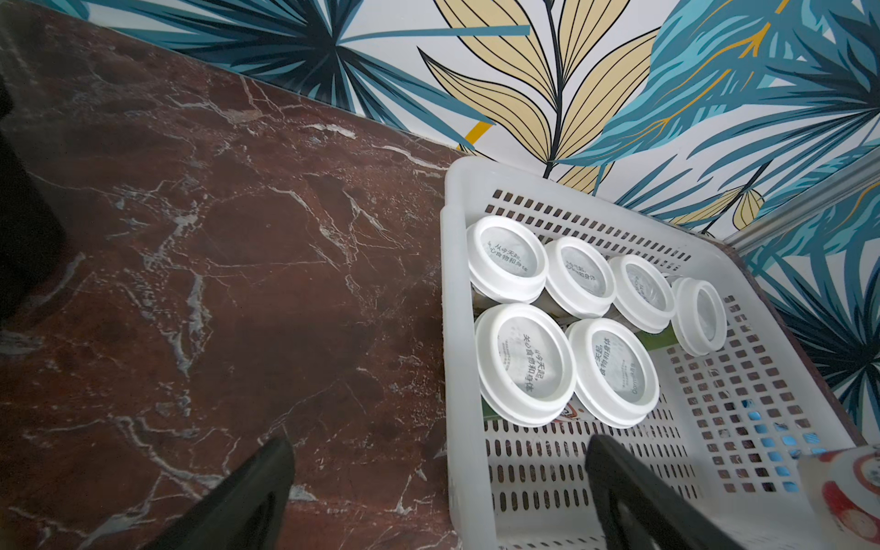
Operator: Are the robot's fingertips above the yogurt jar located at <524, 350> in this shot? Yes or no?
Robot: no
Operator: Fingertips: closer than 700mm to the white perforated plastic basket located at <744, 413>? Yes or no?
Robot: yes
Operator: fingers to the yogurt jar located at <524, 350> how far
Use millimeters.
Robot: 122mm
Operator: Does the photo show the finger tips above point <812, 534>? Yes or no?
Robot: yes
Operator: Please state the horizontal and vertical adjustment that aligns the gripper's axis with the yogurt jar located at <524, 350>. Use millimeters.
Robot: right 56mm and down 46mm
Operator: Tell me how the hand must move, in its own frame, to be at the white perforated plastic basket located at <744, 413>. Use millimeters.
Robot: right 291mm, down 156mm and forward 143mm
